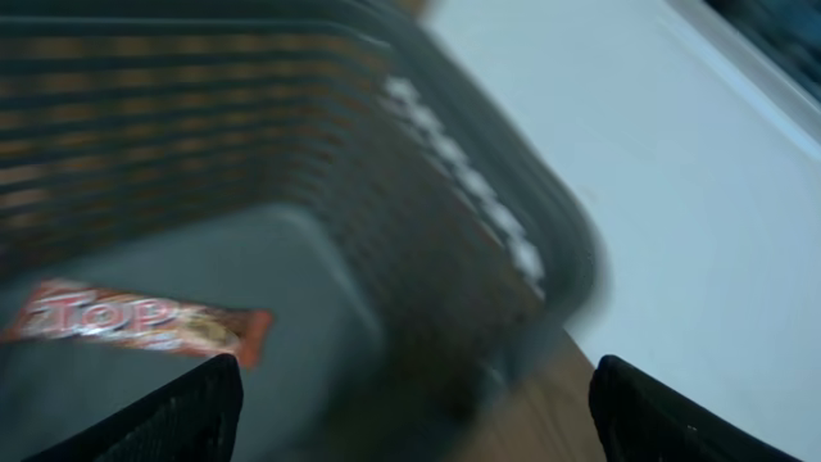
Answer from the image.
Ignoring sideways offset, the basket at column 263, row 161 is ahead of the fingertips along the gripper's axis by 31.6 cm.
Measured from the fingertips, the candy bar at column 72, row 308 is 35.1 cm away.
To line the gripper up with the basket at column 263, row 161, it needs to move 14.3 cm left.
